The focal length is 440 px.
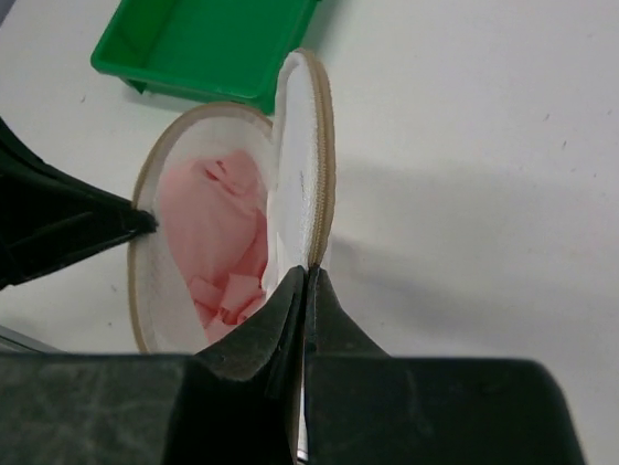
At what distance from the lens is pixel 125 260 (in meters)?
0.52

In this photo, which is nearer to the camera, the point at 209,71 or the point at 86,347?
the point at 86,347

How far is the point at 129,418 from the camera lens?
3.2 centimetres

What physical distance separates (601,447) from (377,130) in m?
0.37

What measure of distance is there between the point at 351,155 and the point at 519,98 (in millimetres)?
197

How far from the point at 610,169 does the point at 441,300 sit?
220mm

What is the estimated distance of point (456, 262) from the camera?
0.44 metres

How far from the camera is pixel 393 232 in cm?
45.9

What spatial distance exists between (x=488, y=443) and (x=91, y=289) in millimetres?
560

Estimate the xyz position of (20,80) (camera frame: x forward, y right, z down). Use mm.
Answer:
(642, -425, -224)

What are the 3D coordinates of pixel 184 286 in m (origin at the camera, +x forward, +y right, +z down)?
(0.292, -0.083, 0.036)

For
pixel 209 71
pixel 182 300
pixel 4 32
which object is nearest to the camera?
pixel 182 300

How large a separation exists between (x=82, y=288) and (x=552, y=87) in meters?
0.59

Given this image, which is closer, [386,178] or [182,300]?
[182,300]

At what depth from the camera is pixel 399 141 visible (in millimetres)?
487

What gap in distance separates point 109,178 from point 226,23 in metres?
0.26

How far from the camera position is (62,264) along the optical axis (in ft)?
0.90

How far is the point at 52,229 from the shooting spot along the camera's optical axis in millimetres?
267

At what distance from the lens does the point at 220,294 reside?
296mm

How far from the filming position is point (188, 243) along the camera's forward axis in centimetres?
29.2

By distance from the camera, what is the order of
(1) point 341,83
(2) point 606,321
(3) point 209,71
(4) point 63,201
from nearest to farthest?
(4) point 63,201
(2) point 606,321
(1) point 341,83
(3) point 209,71

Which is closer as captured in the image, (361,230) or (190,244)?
(190,244)

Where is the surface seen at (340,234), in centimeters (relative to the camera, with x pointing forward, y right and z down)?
(47.1, 3.4, 0.2)
